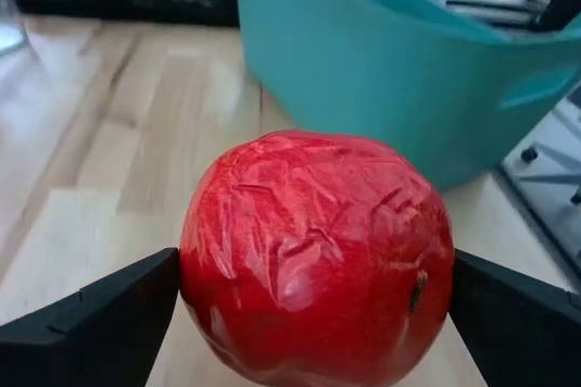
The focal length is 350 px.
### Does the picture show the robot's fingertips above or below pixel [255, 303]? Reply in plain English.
The robot's fingertips appear above pixel [255, 303] in the picture.

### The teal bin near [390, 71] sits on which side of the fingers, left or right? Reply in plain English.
To line up with the teal bin near [390, 71], the gripper must shift right.

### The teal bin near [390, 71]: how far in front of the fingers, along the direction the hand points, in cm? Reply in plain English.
Depth-wise, along the approach, the teal bin near [390, 71] lies in front of the fingers by 8.8 cm.

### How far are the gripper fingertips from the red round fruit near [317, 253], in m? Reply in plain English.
Distance from the claw tips to the red round fruit near [317, 253] is estimated at 0.033 m.

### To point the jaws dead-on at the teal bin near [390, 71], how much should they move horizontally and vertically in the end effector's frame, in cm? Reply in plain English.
To line the gripper up with the teal bin near [390, 71] in its own frame, it should move 4.5 cm right and 5.6 cm up.

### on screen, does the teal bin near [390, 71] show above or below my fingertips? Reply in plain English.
In the picture, the teal bin near [390, 71] is above the fingertips.

